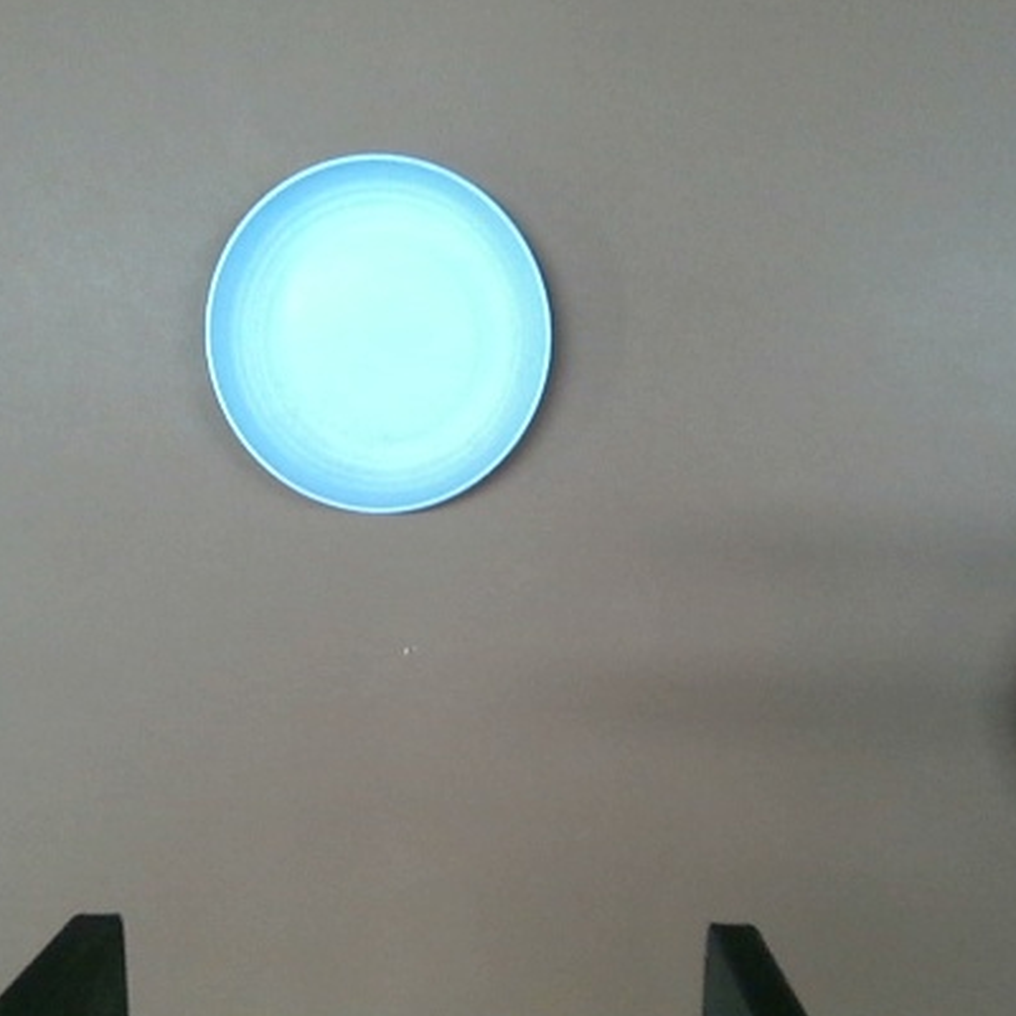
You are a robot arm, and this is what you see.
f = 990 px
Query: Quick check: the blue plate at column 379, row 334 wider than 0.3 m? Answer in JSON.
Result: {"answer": false}
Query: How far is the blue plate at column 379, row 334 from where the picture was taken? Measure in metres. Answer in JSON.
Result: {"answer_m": 0.579}
